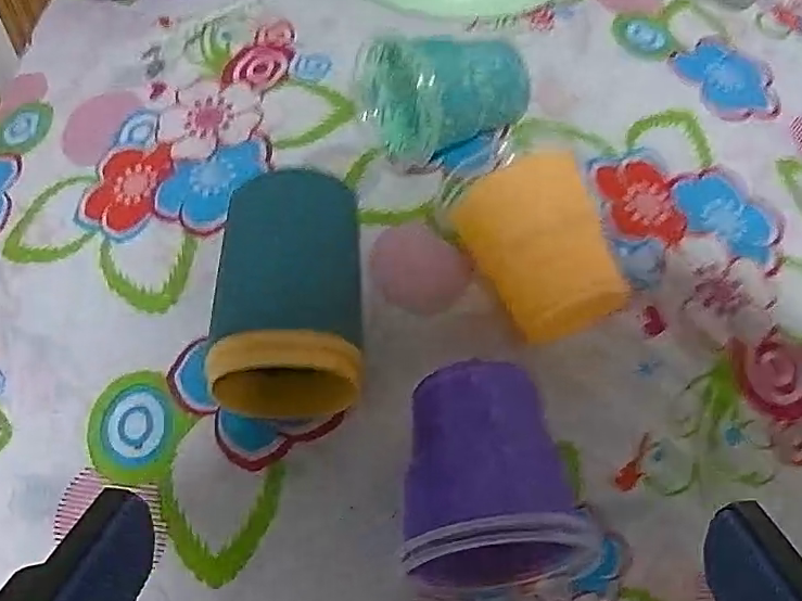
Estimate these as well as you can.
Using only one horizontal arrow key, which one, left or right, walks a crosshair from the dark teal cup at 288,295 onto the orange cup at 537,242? right
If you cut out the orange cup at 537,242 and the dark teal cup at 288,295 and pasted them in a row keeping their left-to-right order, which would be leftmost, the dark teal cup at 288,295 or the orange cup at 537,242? the dark teal cup
